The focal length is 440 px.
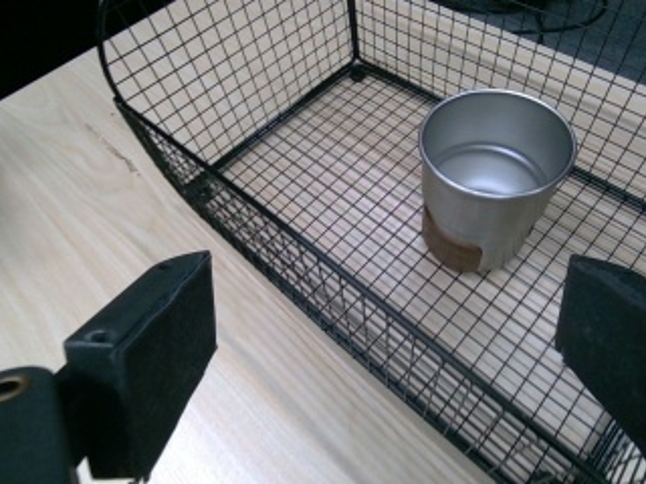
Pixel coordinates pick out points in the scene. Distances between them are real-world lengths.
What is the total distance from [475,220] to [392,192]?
0.106 m

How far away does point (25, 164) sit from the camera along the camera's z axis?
1.312 feet

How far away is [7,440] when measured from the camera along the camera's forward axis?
0.046 metres

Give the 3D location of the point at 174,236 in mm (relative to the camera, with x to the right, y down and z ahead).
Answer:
(-111, -4, 333)

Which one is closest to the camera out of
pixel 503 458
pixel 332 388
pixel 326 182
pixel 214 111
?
pixel 503 458

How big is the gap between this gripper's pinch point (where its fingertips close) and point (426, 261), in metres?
0.186

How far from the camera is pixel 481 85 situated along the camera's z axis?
1.200ft

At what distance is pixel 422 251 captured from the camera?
29.4 centimetres

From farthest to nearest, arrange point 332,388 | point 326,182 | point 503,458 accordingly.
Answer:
point 326,182, point 332,388, point 503,458

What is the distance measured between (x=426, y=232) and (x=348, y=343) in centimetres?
8.5

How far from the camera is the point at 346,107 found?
378mm

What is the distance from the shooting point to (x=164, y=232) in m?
0.336

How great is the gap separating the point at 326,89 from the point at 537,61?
7.34 inches

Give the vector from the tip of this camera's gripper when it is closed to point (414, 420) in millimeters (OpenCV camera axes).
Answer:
(37, 90, 128)

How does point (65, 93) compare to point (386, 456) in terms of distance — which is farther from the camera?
point (65, 93)

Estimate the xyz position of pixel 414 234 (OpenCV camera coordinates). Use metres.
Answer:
(0.064, -0.005, 0.301)

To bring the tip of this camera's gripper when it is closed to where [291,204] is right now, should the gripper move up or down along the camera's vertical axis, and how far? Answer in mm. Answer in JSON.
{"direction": "up", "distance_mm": 37}

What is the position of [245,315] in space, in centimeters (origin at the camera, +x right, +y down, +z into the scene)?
(-5.1, 4.8, 29.0)

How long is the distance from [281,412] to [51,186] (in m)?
0.284

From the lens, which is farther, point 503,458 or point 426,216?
point 426,216

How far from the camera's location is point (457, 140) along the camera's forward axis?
0.263 metres

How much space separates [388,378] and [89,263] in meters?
0.234

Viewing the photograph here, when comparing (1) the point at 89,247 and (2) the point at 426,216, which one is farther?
(1) the point at 89,247

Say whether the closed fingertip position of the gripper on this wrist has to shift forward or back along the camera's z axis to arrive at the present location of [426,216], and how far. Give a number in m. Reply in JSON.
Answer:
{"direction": "forward", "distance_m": 0.148}

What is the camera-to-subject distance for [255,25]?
1.530 feet

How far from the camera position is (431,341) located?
6.17 inches

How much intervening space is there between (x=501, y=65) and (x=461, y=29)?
0.214ft
